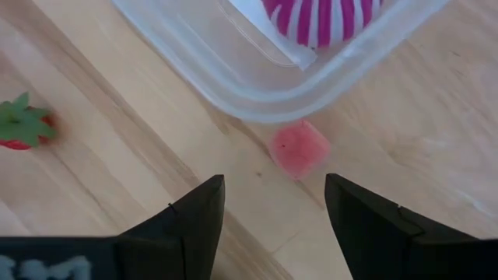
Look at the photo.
Which should a helper touch first if told to work through the objects from right to left in this photo, the purple striped ball at (319, 22) or the strawberry at (26, 124)?
Options: the strawberry | the purple striped ball
Answer: the purple striped ball
If a printer prints this photo starting from its top edge, which of the purple striped ball at (319, 22) or the watermelon ball at (299, 146) gets printed first?
Options: the watermelon ball | the purple striped ball
Answer: the purple striped ball
Suppose the purple striped ball at (319, 22) were placed in the strawberry at (26, 124)'s spot. Would it appear larger in the camera image than it does now?
Options: no | yes
Answer: no
If the wrist camera rolled 180 degrees about its lens axis, on which side of the purple striped ball at (319, 22) would the strawberry at (26, 124) appear, right or left?
Options: left | right
Answer: right
